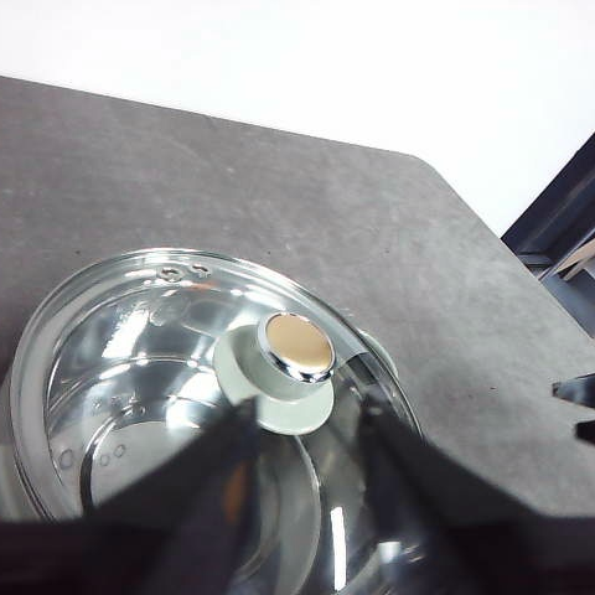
1. How far off is the lid at column 139, row 352 from the hand's fingertips? (in cm) Roughly is fine. Write numbers in words.
twenty-five centimetres
